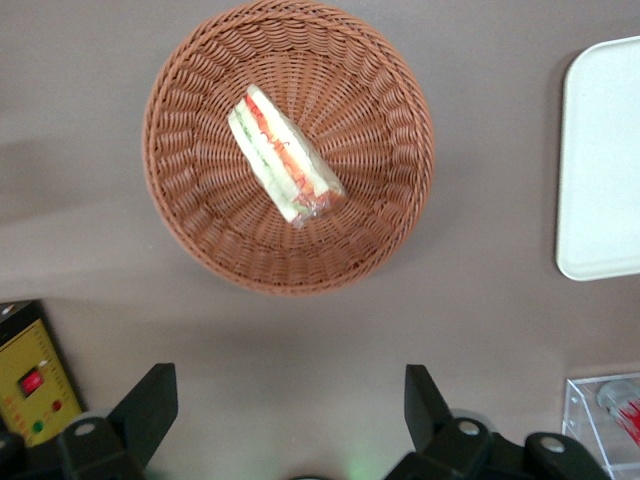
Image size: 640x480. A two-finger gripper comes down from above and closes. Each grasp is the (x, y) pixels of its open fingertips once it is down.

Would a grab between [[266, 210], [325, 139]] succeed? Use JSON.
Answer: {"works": true}

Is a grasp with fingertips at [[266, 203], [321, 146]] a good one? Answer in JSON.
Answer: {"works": true}

